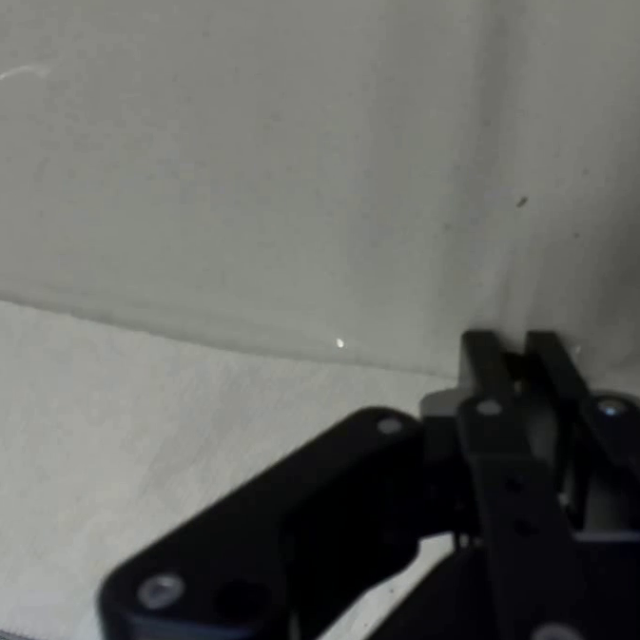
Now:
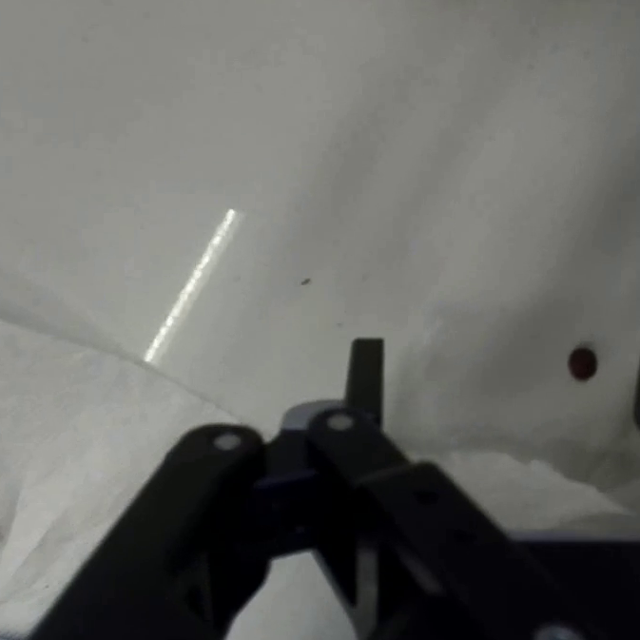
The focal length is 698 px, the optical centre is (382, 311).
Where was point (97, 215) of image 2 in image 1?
[289, 213]
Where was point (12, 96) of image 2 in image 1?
[170, 125]
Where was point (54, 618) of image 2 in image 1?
on the gripper
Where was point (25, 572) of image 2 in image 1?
hidden
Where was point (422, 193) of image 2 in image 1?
[620, 45]
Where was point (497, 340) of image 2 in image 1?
out of view
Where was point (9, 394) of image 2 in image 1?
[269, 427]
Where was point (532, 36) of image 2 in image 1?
out of view
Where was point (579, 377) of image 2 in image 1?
out of view
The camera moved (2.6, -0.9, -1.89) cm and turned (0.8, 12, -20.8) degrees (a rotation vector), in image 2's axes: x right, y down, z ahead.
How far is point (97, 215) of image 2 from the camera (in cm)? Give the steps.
Same point in image 1: (289, 213)
Lens distortion: small
Corrected for the turn = (289, 213) rotated by (-0.8, -12, 20.8) degrees = (179, 164)
Parallax in x = 179 - 97 = 82 px
Pixels from centre = 179 - 382 = -203 px
Depth = (focal length * move right - pixels from centre * move ahead) / parallax = (698 * 2.6 - (-203) * (-1.89)) / 82 = (1814.8 - 383.67) / 82 = 1431.13 / 82 = 17.5 cm
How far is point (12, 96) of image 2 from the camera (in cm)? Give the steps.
Same point in image 1: (170, 125)
Lens distortion: small
Corrected for the turn = (170, 125) rotated by (-0.8, -12, 20.8) degrees = (90, 26)
Parallax in x = 90 - 12 = 78 px
Pixels from centre = 90 - 382 = -292 px
Depth = (focal length * move right - pixels from centre * move ahead) / parallax = (698 * 2.6 - (-292) * (-1.89)) / 78 = (1814.8 - 551.88) / 78 = 1262.92 / 78 = 16.2 cm
